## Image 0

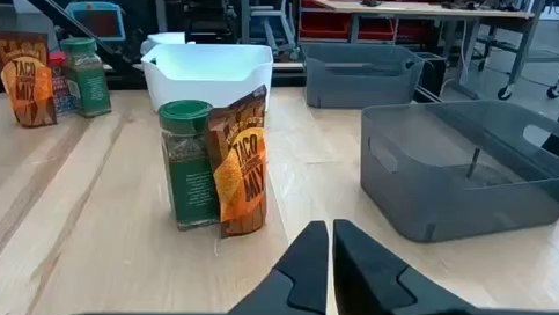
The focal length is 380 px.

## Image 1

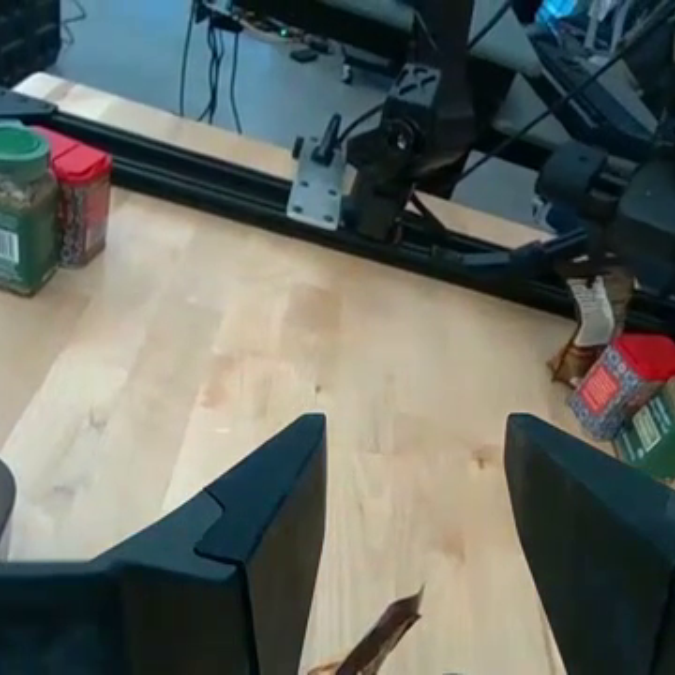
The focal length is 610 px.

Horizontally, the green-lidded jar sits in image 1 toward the left.
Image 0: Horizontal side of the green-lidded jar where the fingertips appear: right
